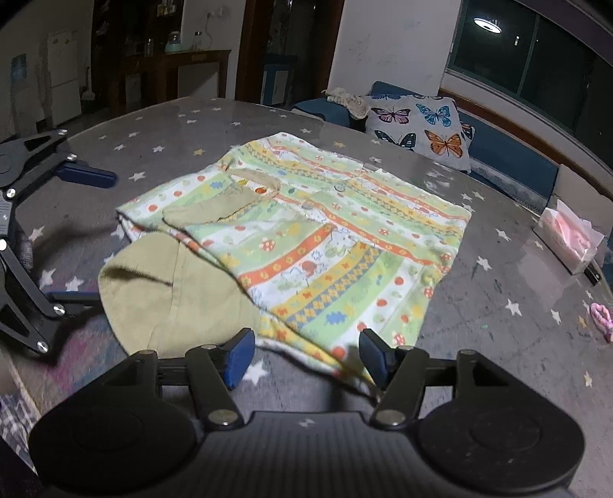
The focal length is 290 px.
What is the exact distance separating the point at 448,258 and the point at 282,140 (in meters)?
0.324

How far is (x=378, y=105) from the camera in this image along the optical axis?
1422mm

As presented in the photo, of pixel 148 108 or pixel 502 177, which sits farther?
pixel 502 177

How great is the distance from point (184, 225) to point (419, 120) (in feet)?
5.010

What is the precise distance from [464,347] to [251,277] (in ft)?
0.593

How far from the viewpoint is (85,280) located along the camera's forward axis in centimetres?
19.2

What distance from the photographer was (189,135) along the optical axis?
0.447m

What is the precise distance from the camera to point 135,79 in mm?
2949

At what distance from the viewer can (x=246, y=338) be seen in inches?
4.72

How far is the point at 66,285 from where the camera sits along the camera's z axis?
183 millimetres

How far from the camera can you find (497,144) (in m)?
1.384

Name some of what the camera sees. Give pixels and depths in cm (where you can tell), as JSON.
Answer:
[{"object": "dark window", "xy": [536, 50]}, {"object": "small patterned shirt", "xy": [326, 238], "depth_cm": 25.6}, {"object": "pink hair tie", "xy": [602, 313]}, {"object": "butterfly cushion", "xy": [417, 130], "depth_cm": 133.3}, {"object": "tissue box", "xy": [571, 241]}, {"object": "star-print table", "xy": [153, 126], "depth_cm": 47.3}]

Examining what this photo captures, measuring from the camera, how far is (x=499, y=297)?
256 mm

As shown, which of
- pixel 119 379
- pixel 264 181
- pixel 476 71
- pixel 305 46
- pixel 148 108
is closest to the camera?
pixel 119 379

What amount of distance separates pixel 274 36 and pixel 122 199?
3.850 meters

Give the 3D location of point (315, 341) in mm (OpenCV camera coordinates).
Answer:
(5, 47, 173)

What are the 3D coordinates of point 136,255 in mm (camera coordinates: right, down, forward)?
(-122, -7, 180)

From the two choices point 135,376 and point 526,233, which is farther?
point 526,233
